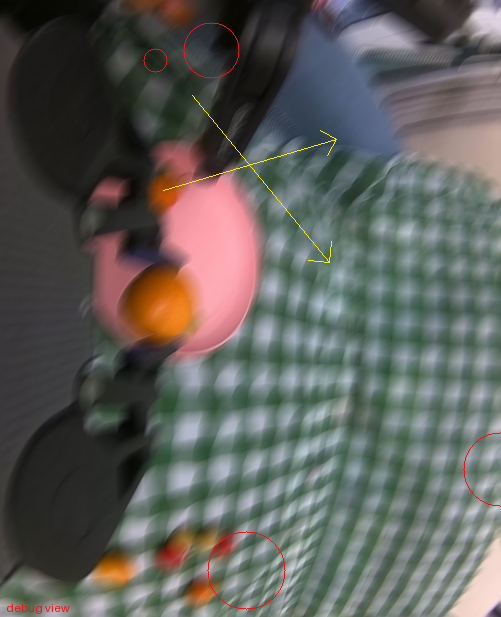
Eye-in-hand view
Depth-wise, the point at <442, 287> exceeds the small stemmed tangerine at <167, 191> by 23.2 cm.
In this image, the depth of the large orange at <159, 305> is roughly 11.8 cm.
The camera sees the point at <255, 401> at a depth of 35.1 cm.
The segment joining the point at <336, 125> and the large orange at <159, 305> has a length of 37.6 cm.
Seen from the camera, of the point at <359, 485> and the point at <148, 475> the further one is the point at <359, 485>.
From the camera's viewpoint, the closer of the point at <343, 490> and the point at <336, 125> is the point at <336, 125>.
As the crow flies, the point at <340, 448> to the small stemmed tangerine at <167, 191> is 53.6 cm.
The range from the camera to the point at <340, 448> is 49.9 cm.
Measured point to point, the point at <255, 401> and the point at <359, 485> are 34.0 cm apart.
